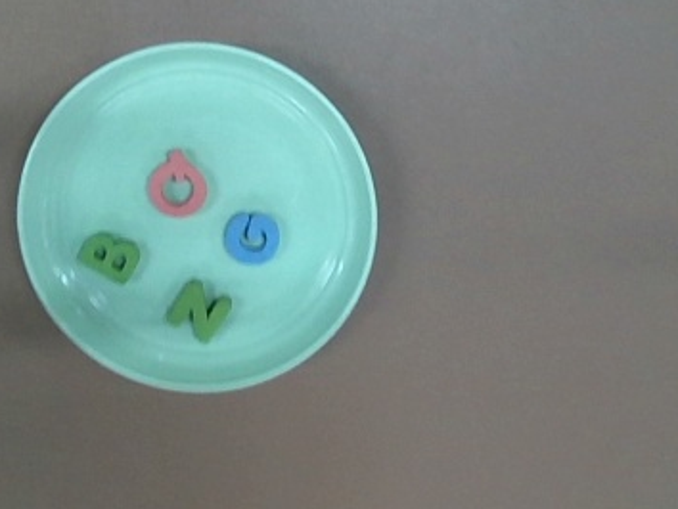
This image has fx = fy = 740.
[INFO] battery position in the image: not found
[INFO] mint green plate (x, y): (198, 75)
